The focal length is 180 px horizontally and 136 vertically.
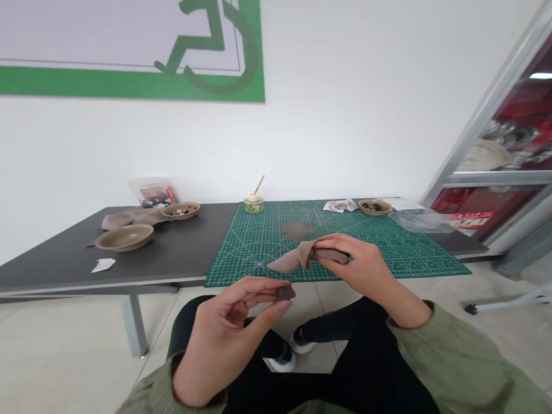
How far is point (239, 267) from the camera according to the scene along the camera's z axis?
0.42m

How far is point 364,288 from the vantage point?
0.23 m

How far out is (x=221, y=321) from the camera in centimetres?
19.0

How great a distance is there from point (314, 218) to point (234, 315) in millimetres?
442

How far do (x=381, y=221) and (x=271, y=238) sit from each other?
0.37 meters

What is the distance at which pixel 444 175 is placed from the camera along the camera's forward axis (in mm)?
682

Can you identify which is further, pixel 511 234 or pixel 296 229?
pixel 511 234

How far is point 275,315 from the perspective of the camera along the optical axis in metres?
0.20

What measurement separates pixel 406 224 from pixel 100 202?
124.6 centimetres

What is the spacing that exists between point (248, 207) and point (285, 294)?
473mm

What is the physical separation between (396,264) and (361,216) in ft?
0.80

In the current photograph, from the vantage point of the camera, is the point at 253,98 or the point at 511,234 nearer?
the point at 253,98

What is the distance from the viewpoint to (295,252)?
0.28m

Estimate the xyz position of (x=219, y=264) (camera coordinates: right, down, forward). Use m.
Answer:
(-0.130, 0.177, 0.429)

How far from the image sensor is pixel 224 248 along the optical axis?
0.48 meters

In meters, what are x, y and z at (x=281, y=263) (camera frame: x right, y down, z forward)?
(0.009, 0.119, 0.282)

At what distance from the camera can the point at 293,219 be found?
1.970 feet

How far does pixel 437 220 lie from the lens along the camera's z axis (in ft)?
1.76

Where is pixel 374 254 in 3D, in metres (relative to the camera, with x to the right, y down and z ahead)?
(0.136, 0.087, 0.235)

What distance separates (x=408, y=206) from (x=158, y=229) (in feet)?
2.73
